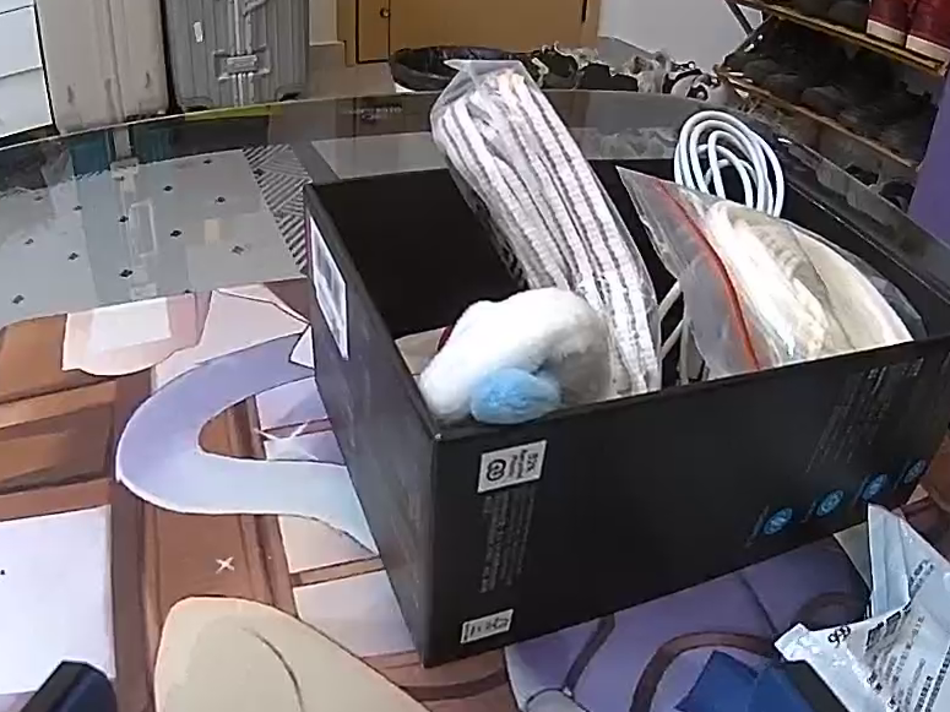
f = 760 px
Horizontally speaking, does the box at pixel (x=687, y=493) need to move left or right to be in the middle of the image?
left

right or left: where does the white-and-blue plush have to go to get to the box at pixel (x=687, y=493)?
right

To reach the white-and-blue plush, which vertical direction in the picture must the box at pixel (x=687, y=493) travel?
up

